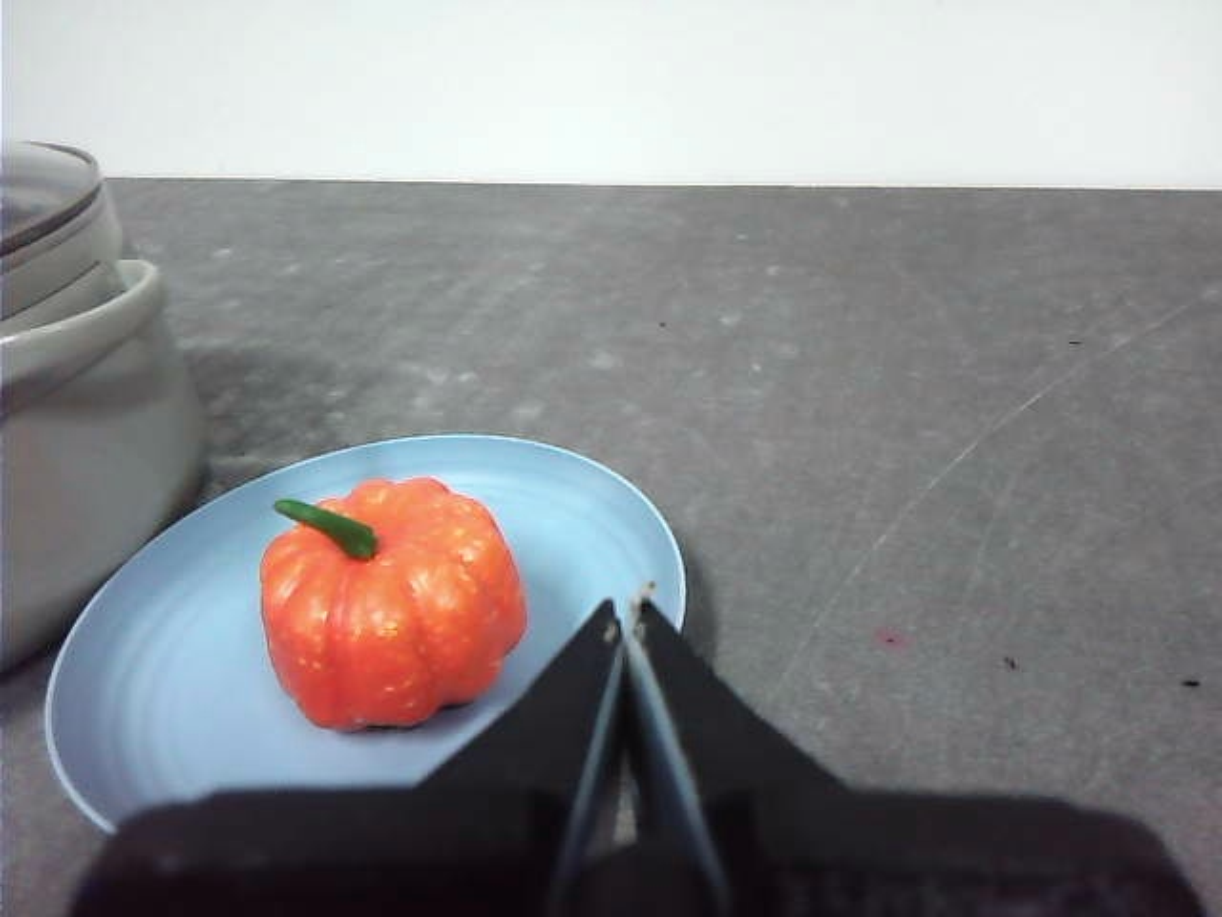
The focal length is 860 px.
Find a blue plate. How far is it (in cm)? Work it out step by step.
Pixel: (167, 705)
Opposite edges: (53, 670), (682, 565)
Size in pixels = sqrt((682 - 53)**2 + (670 - 565)**2) = 638 px
Real size ~ 20.0 cm
Depth = focal length * real size / size in pixels = 860 * 20.0 / 638 = 27.0 cm
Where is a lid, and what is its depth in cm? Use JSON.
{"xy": [48, 182], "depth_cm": 35.4}
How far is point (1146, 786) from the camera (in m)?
0.24
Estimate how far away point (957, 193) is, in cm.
68.4
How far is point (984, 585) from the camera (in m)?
0.31
